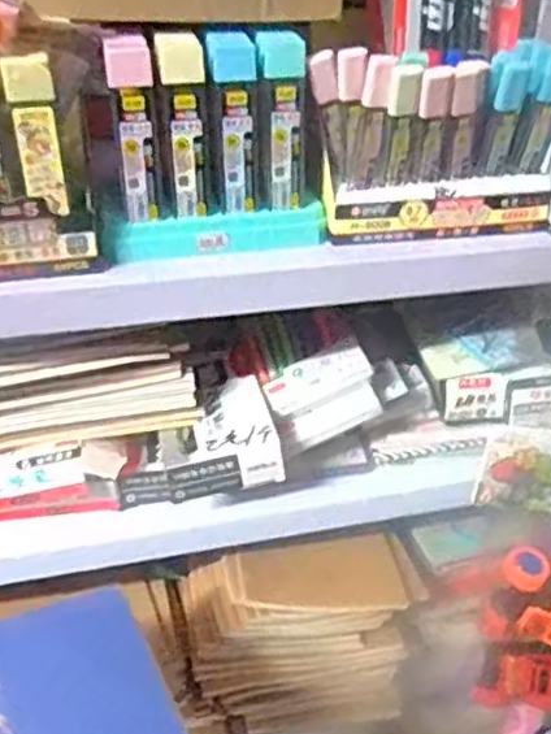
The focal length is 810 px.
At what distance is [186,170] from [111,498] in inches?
10.09

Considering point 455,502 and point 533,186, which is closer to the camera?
point 533,186

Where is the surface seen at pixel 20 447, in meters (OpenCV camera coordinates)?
(-0.180, 0.057, 0.581)

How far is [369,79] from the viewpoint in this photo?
1.549 ft

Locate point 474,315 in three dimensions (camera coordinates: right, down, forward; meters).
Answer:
(0.168, -0.044, 0.668)

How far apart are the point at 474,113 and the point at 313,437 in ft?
0.867

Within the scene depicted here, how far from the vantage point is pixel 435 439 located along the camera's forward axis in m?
0.655

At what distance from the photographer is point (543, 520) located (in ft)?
2.302

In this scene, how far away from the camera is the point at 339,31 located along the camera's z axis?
556mm

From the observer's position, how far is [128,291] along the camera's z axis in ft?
1.692

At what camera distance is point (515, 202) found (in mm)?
539

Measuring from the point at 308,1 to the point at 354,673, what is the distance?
54.1cm

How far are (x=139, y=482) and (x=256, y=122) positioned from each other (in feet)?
0.918

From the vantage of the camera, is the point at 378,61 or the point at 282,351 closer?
the point at 378,61

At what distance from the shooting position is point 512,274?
1.845 feet

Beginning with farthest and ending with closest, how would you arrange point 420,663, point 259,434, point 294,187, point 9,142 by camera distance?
point 420,663 > point 259,434 > point 294,187 > point 9,142

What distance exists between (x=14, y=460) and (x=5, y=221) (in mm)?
189

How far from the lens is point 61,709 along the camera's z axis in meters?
0.497

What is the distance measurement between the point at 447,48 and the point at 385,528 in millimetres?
409

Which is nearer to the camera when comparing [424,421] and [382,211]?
[382,211]

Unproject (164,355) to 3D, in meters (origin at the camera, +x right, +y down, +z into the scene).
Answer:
(-0.077, -0.008, 0.567)

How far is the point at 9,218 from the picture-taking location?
0.464 metres

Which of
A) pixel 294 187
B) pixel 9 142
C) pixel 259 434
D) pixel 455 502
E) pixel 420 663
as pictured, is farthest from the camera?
pixel 420 663
